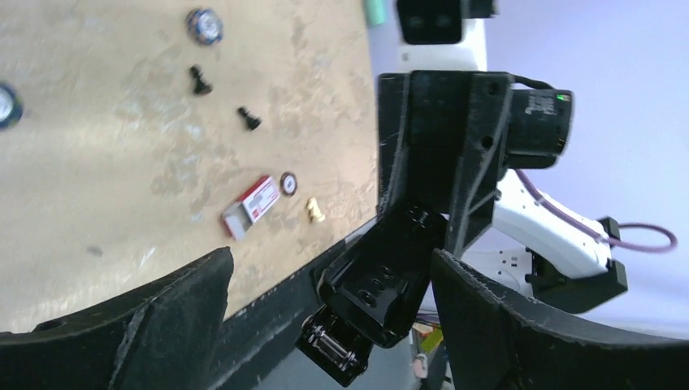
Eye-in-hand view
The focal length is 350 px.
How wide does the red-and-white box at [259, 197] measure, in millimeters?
Approximately 41 millimeters
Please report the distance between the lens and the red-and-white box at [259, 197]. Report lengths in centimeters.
Approximately 48.8 centimeters
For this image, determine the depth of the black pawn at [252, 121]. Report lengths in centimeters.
Approximately 47.8 centimeters
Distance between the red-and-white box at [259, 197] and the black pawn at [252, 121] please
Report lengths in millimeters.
Approximately 104 millimeters
